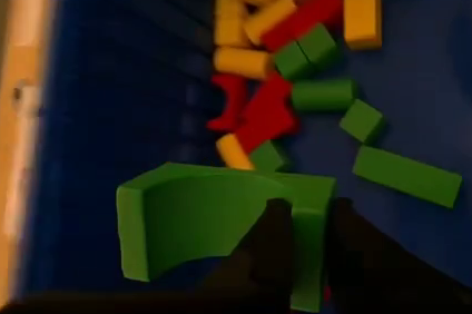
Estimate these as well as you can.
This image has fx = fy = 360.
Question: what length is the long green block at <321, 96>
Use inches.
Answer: 2.5 inches

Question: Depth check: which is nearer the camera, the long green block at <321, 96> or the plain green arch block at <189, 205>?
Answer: the plain green arch block

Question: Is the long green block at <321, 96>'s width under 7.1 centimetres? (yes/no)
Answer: yes

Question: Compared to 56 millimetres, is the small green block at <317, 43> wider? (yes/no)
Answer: no

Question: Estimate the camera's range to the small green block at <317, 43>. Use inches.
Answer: 13.9 inches

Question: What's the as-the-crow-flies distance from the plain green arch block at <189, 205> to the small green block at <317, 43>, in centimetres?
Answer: 27.6 centimetres

